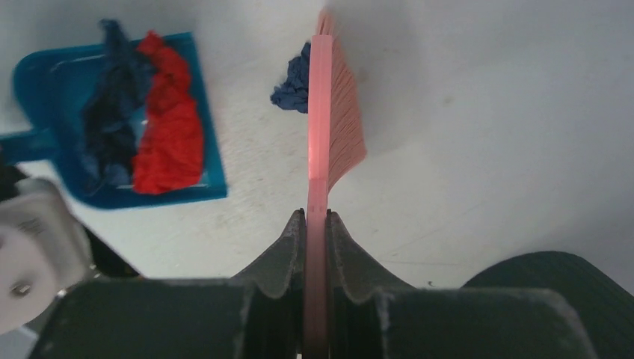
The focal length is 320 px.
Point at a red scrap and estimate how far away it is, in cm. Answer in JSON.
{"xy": [168, 160], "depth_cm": 23.8}
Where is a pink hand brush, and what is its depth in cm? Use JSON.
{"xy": [327, 108], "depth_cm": 14.7}
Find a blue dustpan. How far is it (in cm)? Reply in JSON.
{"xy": [56, 74], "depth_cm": 21.6}
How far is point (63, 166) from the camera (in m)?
0.229
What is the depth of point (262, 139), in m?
0.251
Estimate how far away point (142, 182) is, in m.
0.239
